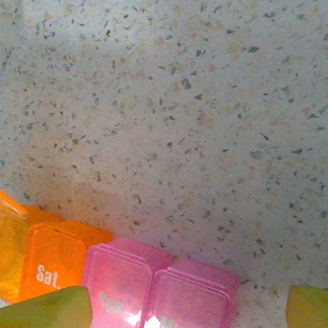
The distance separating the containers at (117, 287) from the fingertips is 3 cm.
